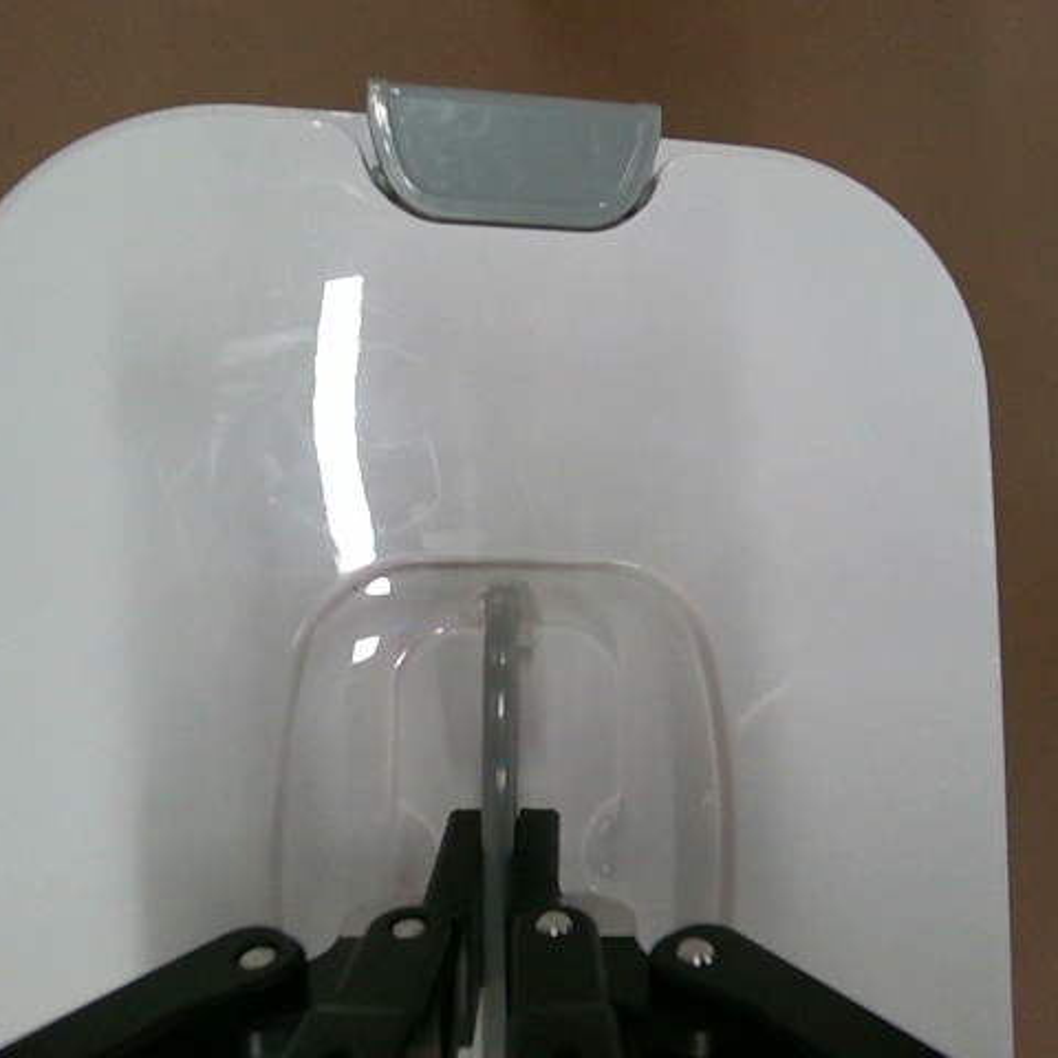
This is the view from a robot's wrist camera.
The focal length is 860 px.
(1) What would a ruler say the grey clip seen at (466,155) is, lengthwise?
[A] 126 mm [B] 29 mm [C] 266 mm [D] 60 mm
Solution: D
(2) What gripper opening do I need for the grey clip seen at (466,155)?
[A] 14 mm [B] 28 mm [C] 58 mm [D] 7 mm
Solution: B
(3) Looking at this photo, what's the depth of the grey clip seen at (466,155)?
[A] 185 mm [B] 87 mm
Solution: A
